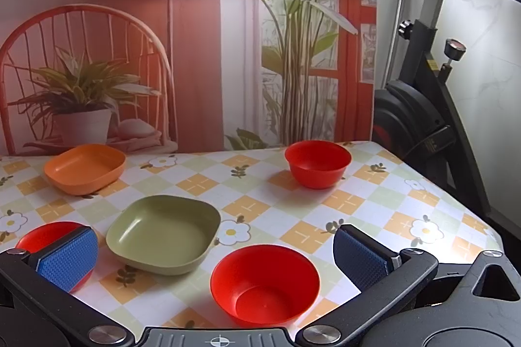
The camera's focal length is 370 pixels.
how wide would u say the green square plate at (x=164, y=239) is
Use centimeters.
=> Probably around 14.7 centimeters.
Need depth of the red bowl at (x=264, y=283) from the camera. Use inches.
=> Approximately 16.6 inches.
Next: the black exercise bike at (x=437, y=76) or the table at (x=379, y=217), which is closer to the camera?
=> The table is in front.
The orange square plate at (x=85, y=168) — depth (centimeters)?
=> It's 70.0 centimeters away.
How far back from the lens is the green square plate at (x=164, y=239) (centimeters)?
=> Approximately 51.0 centimeters.
